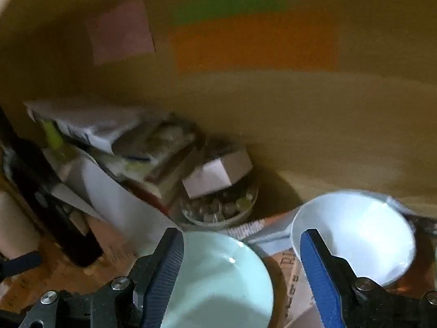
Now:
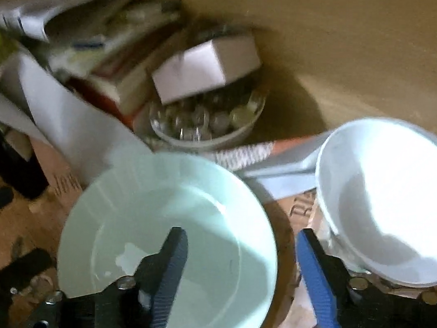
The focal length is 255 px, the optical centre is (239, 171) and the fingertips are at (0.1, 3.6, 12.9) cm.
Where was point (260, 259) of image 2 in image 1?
[261, 291]
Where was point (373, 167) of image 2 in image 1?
[336, 224]
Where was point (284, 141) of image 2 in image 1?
[271, 217]
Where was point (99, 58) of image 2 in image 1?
[148, 169]
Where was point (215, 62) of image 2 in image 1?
[224, 172]
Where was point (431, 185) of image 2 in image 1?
[380, 229]
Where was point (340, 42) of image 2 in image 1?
[302, 146]
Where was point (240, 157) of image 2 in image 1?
[244, 230]
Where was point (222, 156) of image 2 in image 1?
[232, 231]
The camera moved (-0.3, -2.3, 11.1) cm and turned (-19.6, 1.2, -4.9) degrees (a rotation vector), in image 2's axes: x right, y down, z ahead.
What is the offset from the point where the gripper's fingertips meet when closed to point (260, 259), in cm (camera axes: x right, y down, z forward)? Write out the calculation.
In image 1: (261, 291)
Lens distortion: too large to triangulate
Estimated depth: about 16.7 cm
Right of the camera: about 1.4 cm
Down from the camera: about 6.0 cm
From the fingertips = (right, down, depth) - fingertips = (1.4, 6.0, 16.7) - (0.1, 3.6, 12.9) = (1.3, 2.4, 3.8) cm
Between the fingers? no
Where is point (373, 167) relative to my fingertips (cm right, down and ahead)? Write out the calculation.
In image 1: (336, 224)
Lens distortion: too large to triangulate
Estimated depth: about 20.3 cm
Right of the camera: about 11.9 cm
Down from the camera: about -0.3 cm
From the fingertips = (right, down, depth) - fingertips = (11.9, -0.3, 20.3) - (0.1, 3.6, 12.9) = (11.8, -3.9, 7.4) cm
Between the fingers? no
